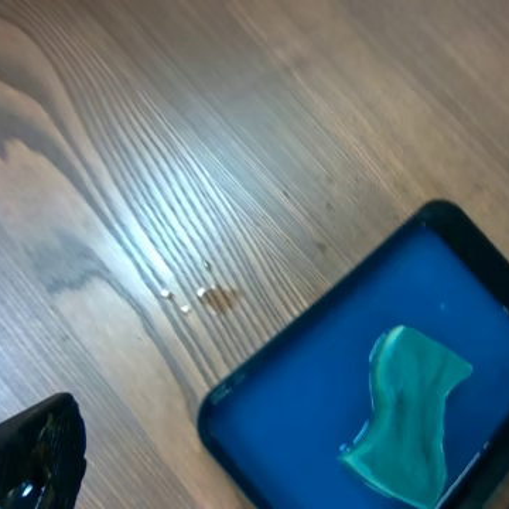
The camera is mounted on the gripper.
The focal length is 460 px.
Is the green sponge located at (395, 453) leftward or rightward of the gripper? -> right
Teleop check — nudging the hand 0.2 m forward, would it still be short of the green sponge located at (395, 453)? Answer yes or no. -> No.
